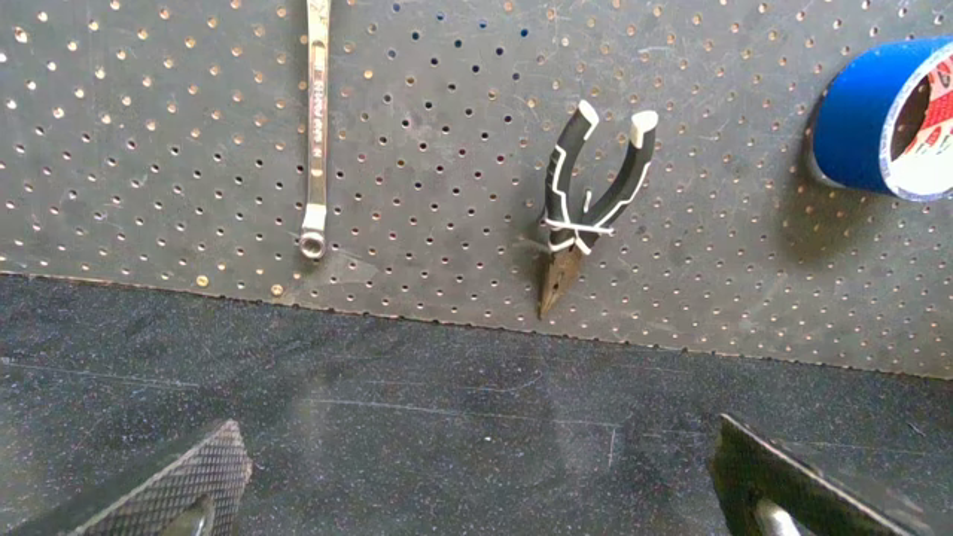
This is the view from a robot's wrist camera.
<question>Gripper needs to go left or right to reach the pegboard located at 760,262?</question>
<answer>right</answer>
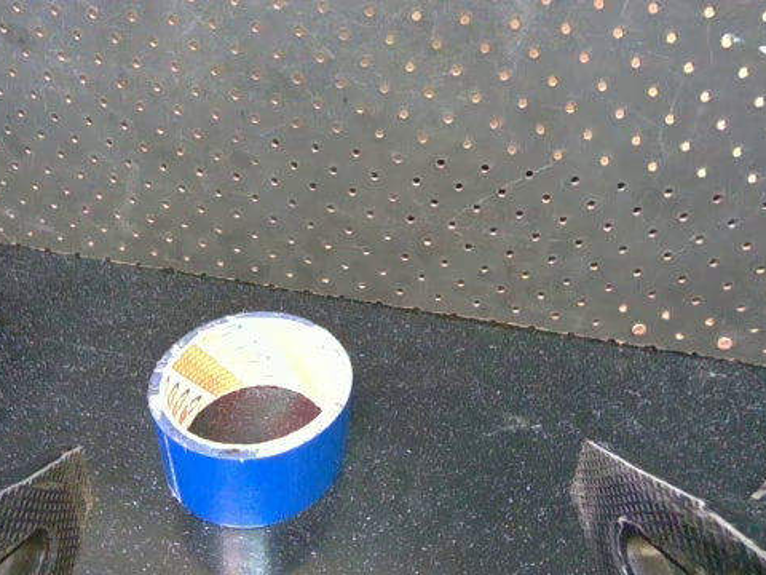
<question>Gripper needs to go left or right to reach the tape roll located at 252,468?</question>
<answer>left</answer>
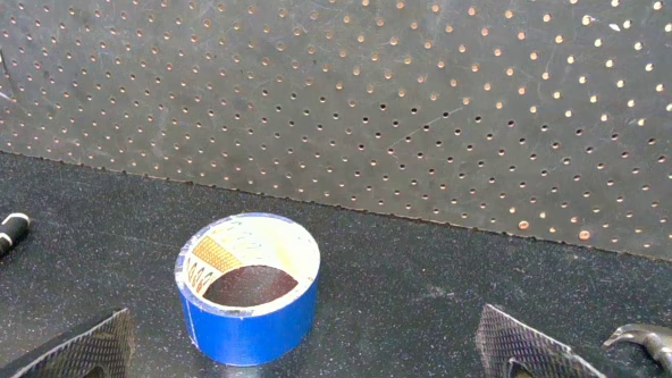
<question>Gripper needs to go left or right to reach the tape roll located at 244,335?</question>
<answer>left</answer>
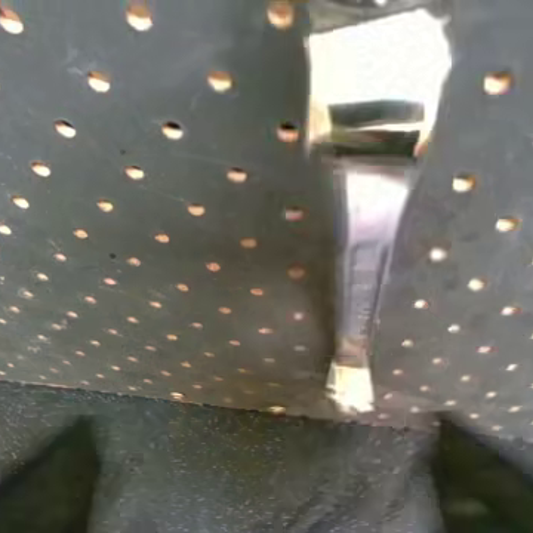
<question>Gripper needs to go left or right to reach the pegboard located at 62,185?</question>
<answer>left</answer>
